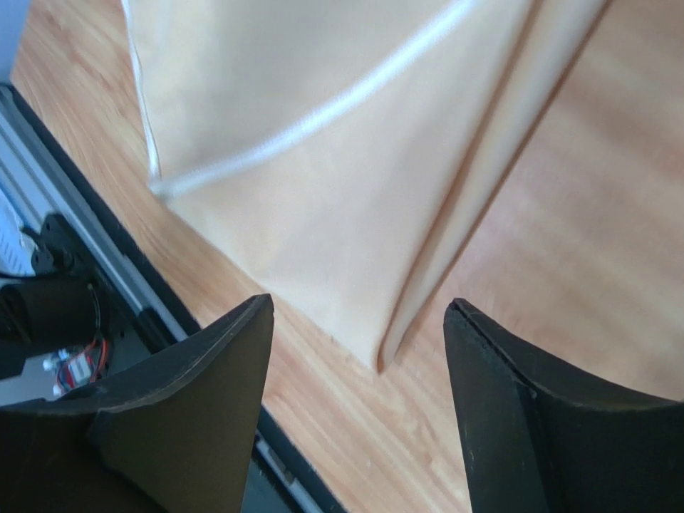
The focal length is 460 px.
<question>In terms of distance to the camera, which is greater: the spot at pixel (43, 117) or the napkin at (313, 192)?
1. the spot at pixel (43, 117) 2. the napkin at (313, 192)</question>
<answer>1. the spot at pixel (43, 117)</answer>
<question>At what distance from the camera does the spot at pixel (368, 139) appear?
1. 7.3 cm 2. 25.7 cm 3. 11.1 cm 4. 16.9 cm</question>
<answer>2. 25.7 cm</answer>
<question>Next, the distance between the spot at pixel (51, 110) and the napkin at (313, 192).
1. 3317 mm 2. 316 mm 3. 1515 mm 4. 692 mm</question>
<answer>2. 316 mm</answer>
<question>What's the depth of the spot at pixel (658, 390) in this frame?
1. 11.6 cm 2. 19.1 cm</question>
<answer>2. 19.1 cm</answer>
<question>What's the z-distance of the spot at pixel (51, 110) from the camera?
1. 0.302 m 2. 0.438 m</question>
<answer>2. 0.438 m</answer>
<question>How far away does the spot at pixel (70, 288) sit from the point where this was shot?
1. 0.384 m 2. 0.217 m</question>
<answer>1. 0.384 m</answer>
